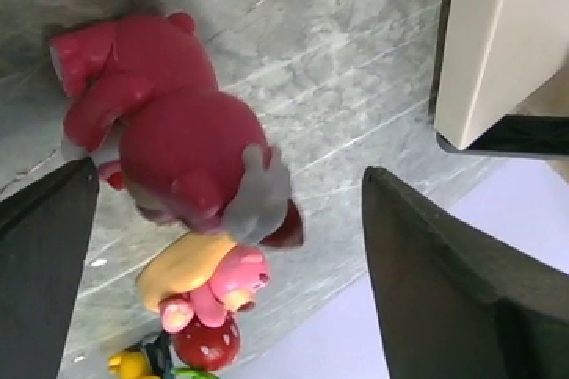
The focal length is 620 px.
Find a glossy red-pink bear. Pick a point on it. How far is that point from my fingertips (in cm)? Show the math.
Where the fingertips would meet: pixel (225, 174), depth ≈ 14.9 cm
Glossy red-pink bear: pixel (170, 140), depth ≈ 12.7 cm
Forward = object depth - fingertip depth = 12.7 - 14.9 = -2.2 cm
Right of the fingertips ≈ -1.1 cm
Down from the fingertips ≈ -1.0 cm
Straight-line distance = √(forward² + right² + down²) = √((-2.2)² + (-1.1)² + (-1.0)²) = 2.7 cm
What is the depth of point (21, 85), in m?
0.148
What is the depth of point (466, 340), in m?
0.076
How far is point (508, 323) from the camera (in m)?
0.063
